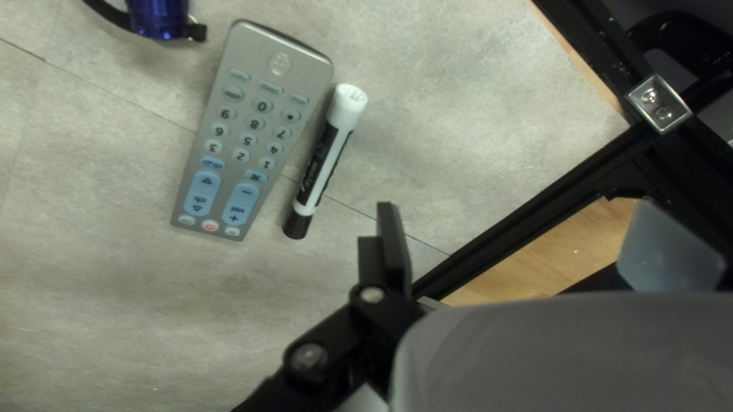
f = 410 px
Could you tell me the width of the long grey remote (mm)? 47 mm
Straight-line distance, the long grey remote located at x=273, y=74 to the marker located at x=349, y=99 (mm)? 44 mm
